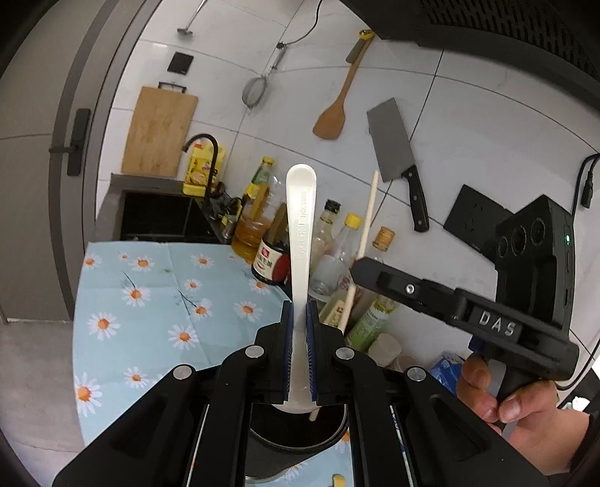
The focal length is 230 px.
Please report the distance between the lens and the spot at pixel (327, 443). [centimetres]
12.6 centimetres or so.

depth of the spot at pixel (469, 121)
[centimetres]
Roughly 29.1 centimetres from the viewpoint.

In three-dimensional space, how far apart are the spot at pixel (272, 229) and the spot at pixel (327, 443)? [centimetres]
Straight line: 44.5 centimetres.

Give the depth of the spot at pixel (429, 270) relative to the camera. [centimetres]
Approximately 37.3 centimetres.

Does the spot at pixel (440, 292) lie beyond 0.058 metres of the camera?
Yes.

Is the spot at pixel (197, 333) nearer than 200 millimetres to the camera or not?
No.

